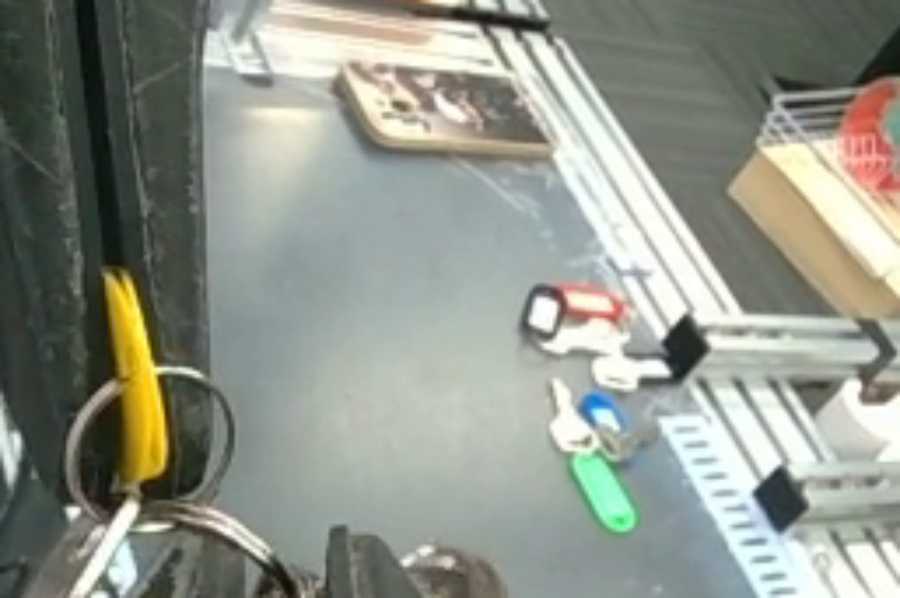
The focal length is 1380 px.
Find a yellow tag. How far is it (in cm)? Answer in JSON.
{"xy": [145, 445], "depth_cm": 13.4}
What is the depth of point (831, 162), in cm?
265.3
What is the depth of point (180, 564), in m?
0.122
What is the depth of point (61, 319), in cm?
13.3
